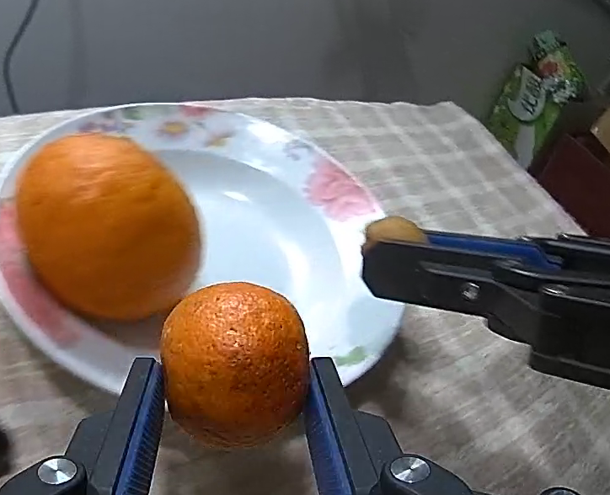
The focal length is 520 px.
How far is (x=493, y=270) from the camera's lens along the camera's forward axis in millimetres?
136

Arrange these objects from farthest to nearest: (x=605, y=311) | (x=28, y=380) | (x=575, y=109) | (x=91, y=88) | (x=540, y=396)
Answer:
(x=575, y=109) > (x=91, y=88) > (x=540, y=396) > (x=28, y=380) > (x=605, y=311)

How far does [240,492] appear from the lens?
16.4 centimetres

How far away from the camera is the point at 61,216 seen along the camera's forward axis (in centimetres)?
14.4

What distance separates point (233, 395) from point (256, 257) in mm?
143

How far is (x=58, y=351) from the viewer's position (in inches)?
5.70

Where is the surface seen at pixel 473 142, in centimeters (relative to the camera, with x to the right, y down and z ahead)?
(15.1, -9.2, 43.9)

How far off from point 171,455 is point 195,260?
0.229 ft

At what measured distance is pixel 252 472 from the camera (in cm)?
17.1

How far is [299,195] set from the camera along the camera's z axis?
266mm

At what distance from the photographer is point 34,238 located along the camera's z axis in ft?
0.490

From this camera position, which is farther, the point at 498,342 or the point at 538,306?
the point at 498,342

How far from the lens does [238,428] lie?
0.106 metres

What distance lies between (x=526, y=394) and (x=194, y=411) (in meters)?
0.196

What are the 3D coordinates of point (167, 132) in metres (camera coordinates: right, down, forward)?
(-0.071, -0.061, 0.260)

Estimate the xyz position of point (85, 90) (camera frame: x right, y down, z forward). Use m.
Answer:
(-0.218, -0.160, 0.473)

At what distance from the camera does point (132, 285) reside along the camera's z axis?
16.0 centimetres

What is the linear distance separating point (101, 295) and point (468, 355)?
179 millimetres

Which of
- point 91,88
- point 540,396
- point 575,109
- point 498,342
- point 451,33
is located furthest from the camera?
point 575,109

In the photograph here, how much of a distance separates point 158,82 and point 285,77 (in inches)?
6.20

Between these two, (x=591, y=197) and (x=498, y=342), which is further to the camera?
(x=591, y=197)

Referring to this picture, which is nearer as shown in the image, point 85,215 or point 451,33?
point 85,215

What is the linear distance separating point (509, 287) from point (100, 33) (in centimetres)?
45.0
